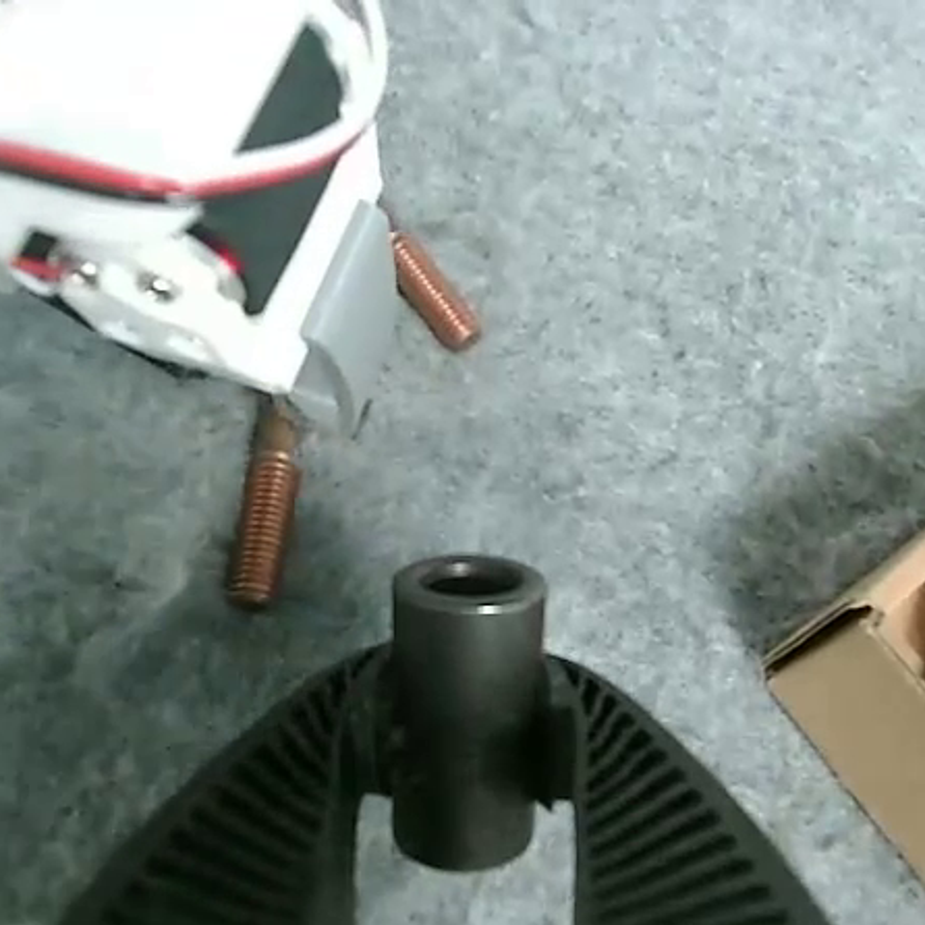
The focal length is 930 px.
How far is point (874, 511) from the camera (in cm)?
22.3
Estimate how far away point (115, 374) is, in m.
0.184
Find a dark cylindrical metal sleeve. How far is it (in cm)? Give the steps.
Pixel: (467, 612)
Opposite edges: (468, 556), (468, 870)
Size in the image = 870 - 556 = 314 px
Actual size ≈ 3.9 cm
Depth = focal length · actual size / size in the image = 930 · 3.9 / 314 = 11.6 cm
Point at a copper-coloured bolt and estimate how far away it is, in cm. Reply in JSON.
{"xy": [270, 475], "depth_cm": 17.9}
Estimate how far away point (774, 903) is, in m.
0.083
